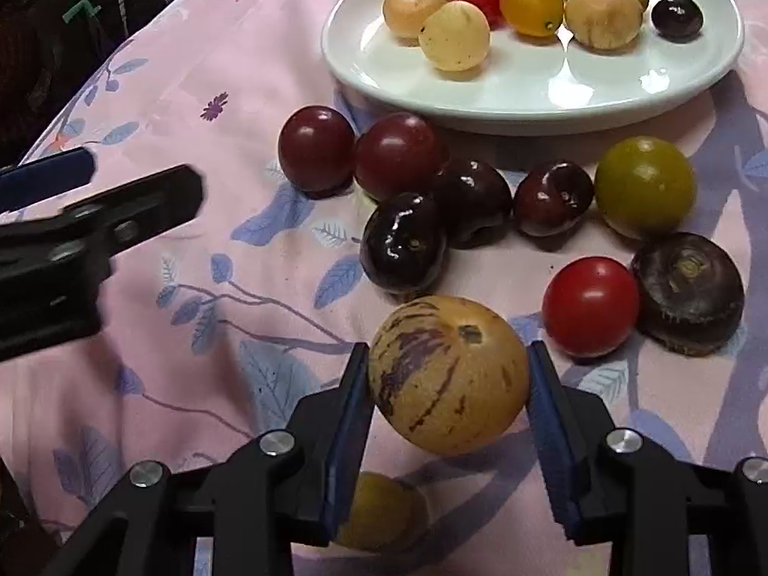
The yellow fruit at pixel (448, 369) is the goal: which vertical direction on screen gets the plate at pixel (531, 88) there?
Answer: down
Going by the image alone, is the yellow fruit at pixel (448, 369) on the right or the left of the tomato at pixel (590, 302)?
Answer: left
In the image, going from the tomato at pixel (590, 302) to the plate at pixel (531, 88), is the direction up or down?
Answer: up
Is the yellow fruit at pixel (448, 369) too wide to go between the gripper's fingers at their full opening of 60 mm? Yes or no?
Answer: no
Versus the yellow fruit at pixel (448, 369), is the plate at pixel (531, 88) closer or farther in camera depth?
Answer: farther
